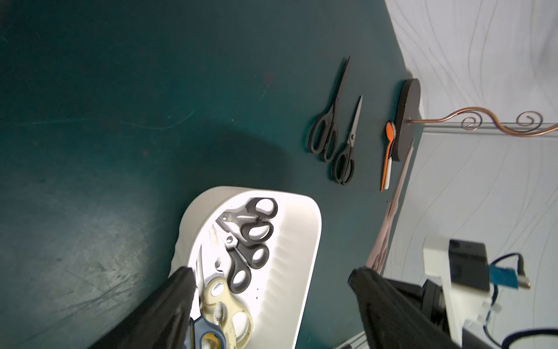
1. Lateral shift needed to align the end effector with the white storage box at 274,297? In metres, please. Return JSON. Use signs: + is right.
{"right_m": -0.003}
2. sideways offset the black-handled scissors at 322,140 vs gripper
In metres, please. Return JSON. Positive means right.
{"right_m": 0.073}
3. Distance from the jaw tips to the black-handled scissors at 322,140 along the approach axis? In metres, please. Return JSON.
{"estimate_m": 0.234}
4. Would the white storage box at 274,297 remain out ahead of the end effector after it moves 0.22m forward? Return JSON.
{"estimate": false}
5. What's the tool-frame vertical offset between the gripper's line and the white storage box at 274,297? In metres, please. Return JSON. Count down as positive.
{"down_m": 0.181}
